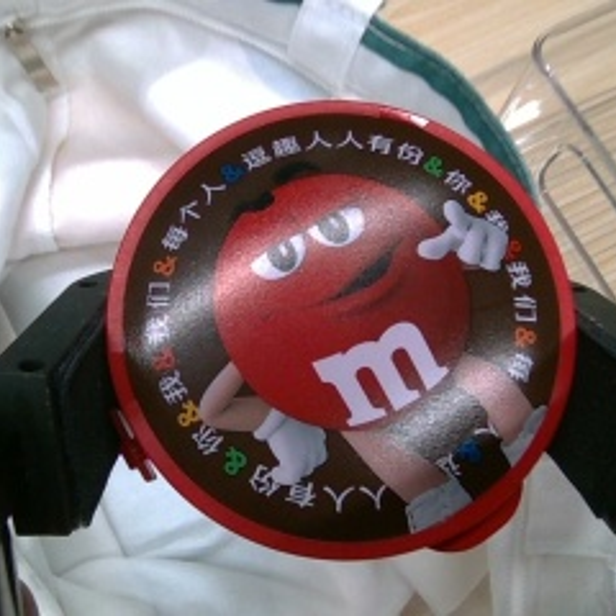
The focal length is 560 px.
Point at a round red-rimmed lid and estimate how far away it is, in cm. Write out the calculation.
Location: (340, 301)
Edge pixels: (109, 329), (573, 329)
Span in the image = 573 - 109 = 464 px
Physical span ~ 7.0 cm
Depth = focal length * physical span / span in the image = 560 * 7.0 / 464 = 8.4 cm
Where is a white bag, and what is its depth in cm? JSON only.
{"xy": [19, 142], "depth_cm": 21.4}
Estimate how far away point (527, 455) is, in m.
0.080
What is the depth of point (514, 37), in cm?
28.2
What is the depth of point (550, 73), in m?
0.277
